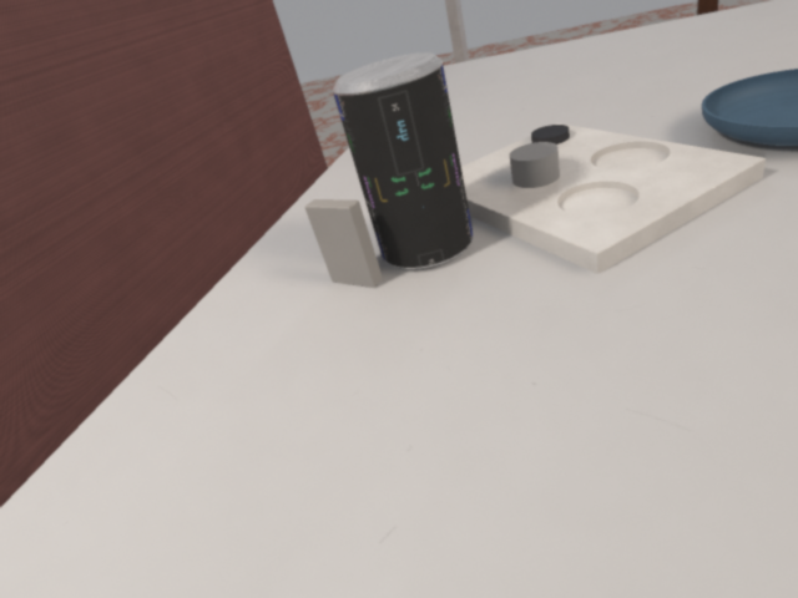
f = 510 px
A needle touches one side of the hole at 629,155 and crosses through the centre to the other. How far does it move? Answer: 5.4 centimetres
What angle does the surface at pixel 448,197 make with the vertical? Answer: 0°
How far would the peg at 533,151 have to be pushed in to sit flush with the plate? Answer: 2.1 centimetres
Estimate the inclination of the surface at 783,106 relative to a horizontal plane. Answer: 2°
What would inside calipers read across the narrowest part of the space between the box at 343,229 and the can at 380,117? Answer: 1.1 centimetres
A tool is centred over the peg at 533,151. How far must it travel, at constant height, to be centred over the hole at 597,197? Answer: 6.0 centimetres
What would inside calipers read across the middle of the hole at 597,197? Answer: 5.0 centimetres
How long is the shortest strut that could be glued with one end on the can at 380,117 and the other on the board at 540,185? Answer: 1.5 centimetres
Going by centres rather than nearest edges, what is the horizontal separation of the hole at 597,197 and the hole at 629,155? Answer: 7.0 centimetres
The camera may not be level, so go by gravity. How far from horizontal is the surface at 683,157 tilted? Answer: 0°
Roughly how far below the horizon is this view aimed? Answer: 33°
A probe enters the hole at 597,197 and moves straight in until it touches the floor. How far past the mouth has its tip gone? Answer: 0.5 centimetres
